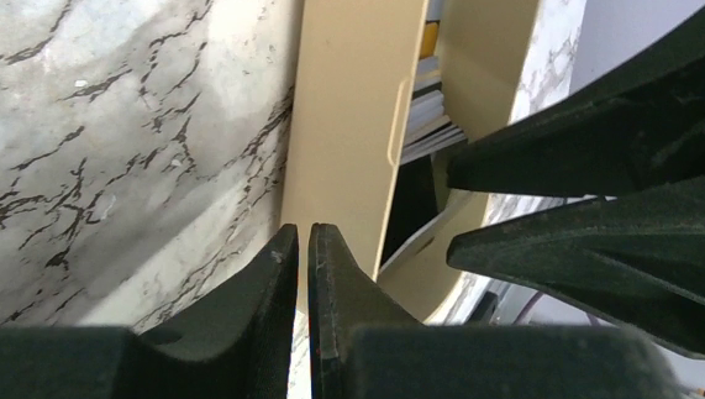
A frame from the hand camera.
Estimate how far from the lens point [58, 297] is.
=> Seen from the camera, point [58, 297] lies at a depth of 4.9 inches.
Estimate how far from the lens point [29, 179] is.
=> Seen from the camera, point [29, 179] lies at a depth of 4.2 inches.
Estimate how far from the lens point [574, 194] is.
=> Seen from the camera, point [574, 194] lies at a depth of 7.4 inches.
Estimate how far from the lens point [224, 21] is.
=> Seen from the camera, point [224, 21] lies at a depth of 5.3 inches.
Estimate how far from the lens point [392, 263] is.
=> Seen from the camera, point [392, 263] lies at a depth of 8.8 inches.
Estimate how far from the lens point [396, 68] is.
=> Seen from the camera, point [396, 68] lies at a depth of 5.6 inches.
